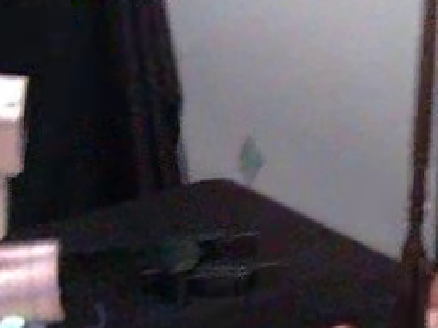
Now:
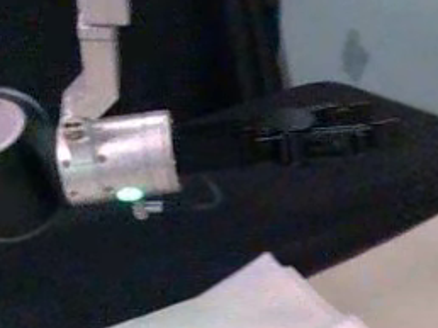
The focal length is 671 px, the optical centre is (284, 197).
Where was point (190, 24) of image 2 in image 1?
[91, 115]
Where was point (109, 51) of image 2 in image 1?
[0, 195]
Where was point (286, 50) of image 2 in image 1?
[185, 146]
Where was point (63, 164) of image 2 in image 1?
out of view
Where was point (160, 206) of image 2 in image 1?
out of view
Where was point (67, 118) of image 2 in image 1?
out of view
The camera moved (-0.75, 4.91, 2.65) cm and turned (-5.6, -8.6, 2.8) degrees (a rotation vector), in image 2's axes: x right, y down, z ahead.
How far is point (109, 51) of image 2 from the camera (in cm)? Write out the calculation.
Match in image 1: (0, 195)
Lens distortion: small
With the camera's turn undone = (0, 195) rotated by (5.6, 8.6, -2.8) degrees = (110, 142)
Parallax in y = 142 - 51 = 91 px
Pixels from centre = 142 - 197 = -55 px
Depth = (focal length * move down - pixels from centre * move ahead) / parallax = (671 * 4.91 - (-55) * 2.65) / 91 = (3294.61 - (-145.75)) / 91 = 3440.36 / 91 = 37.8 cm
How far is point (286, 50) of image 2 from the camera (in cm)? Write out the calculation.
Match in image 1: (185, 146)
Lens distortion: small
With the camera's turn undone = (185, 146) rotated by (5.6, 8.6, -2.8) degrees = (282, 83)
Parallax in y = 83 - 50 = 33 px
Pixels from centre = 83 - 197 = -114 px
Depth = (focal length * move down - pixels from centre * move ahead) / parallax = (671 * 4.91 - (-114) * 2.65) / 33 = (3294.61 - (-302.1)) / 33 = 3596.71 / 33 = 109.0 cm
